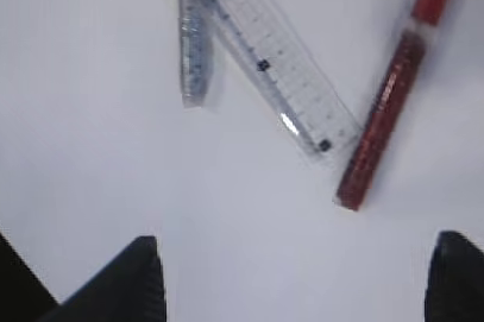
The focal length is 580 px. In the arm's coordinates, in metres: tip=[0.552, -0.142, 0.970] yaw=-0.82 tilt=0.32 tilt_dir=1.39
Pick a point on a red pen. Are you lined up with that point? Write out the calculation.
Red pen: pixel (391, 98)
Going straight down, the gripper lands at: (354, 119)
Gap right in the picture ≈ 0.018 m
Gap up in the picture ≈ 0.012 m
Picture right, in the arm's axes = (cos(yaw), sin(yaw)) = (cos(-0.82), sin(-0.82)) = (0.682, -0.731)
Picture up, in the arm's axes = (-sin(yaw), cos(yaw)) = (0.731, 0.682)
Move = gap right * picture right + gap up * picture up = 0.018 * (0.682, -0.731) + 0.012 * (0.731, 0.682) = (0.021, -0.005) m
New position = tip + move = (0.552, -0.142) + (0.021, -0.005) = (0.573, -0.147) m
Distance to move = sqrt(0.021^2 + (-0.005)^2) = 0.022 m
Lined up (within 0.02 m)? 0.022 >= 0.02, so no
